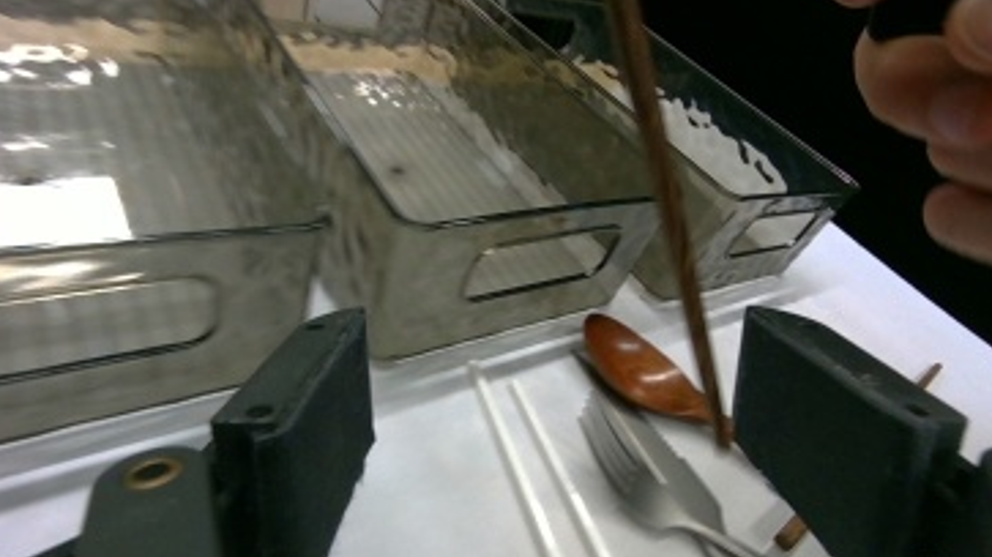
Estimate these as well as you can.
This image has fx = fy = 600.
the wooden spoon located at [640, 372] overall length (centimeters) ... 7.2
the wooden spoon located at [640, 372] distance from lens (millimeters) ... 276
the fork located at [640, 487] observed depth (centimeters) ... 24.0
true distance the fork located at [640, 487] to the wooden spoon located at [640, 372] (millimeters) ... 56
